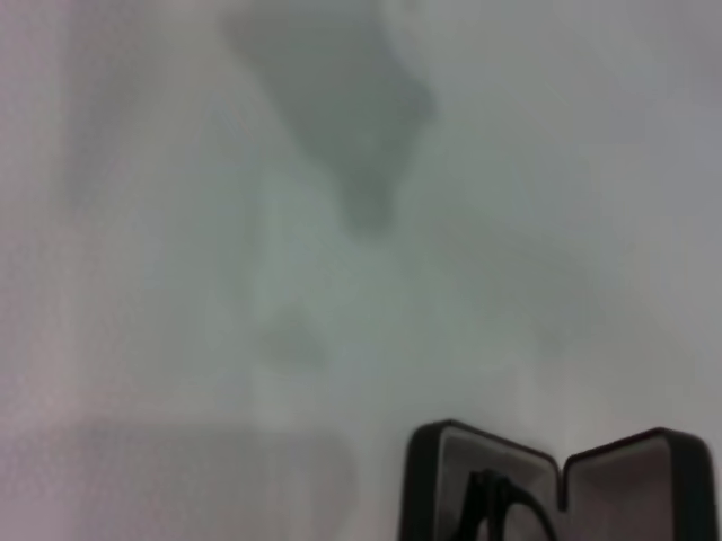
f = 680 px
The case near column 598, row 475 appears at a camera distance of 22cm.
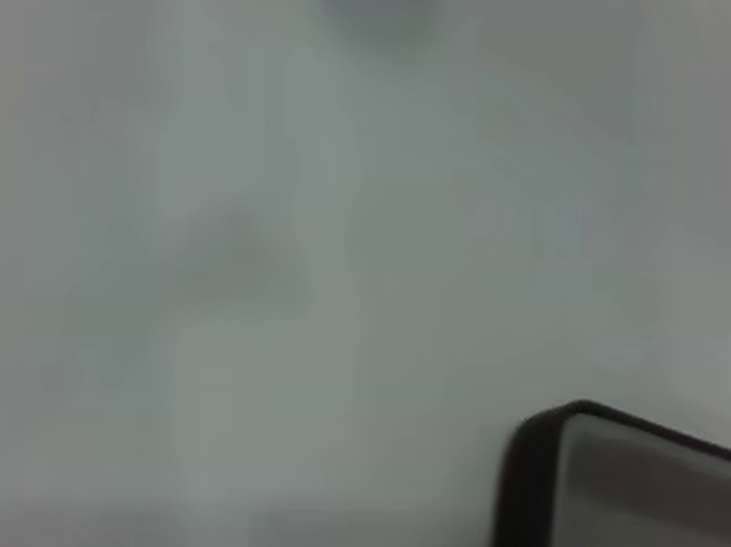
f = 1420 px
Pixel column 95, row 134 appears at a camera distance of 20cm.
